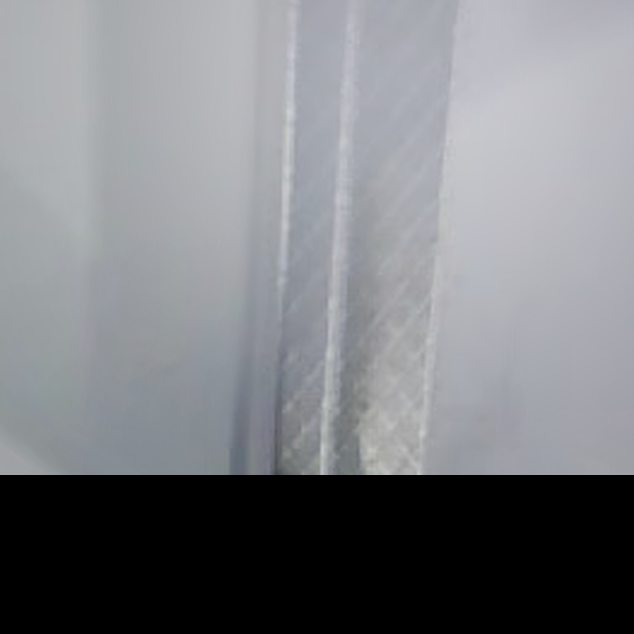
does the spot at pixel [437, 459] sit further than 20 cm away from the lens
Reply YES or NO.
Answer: NO
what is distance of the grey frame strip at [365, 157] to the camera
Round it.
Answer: approx. 11 cm
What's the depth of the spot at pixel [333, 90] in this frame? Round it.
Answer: approx. 10 cm
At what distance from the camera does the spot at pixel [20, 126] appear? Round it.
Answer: approx. 11 cm
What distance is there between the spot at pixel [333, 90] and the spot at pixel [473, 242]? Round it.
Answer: approx. 2 cm
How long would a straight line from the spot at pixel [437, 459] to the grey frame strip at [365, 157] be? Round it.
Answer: approx. 3 cm
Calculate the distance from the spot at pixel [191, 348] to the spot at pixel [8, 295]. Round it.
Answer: approx. 2 cm
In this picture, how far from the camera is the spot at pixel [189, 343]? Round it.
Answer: approx. 11 cm
